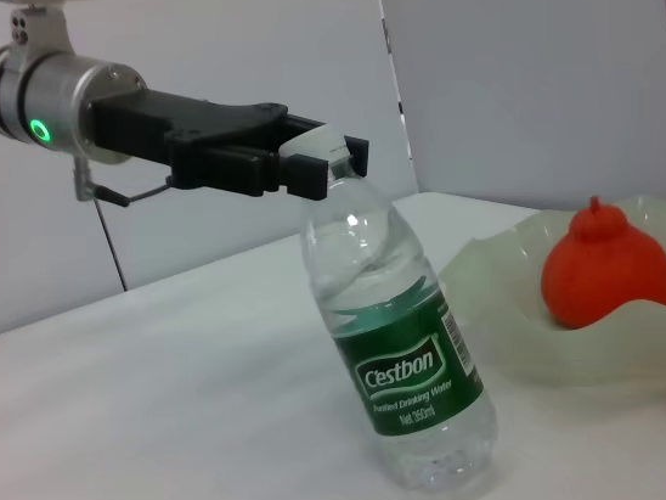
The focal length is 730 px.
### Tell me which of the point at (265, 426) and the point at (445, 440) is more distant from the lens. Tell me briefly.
Probably the point at (265, 426).

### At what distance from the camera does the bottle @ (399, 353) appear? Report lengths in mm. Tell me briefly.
I'd say 356 mm.

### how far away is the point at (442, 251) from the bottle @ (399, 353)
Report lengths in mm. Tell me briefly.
Somewhere around 392 mm.

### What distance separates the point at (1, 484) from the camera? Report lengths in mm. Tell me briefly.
The point at (1, 484) sits about 484 mm away.

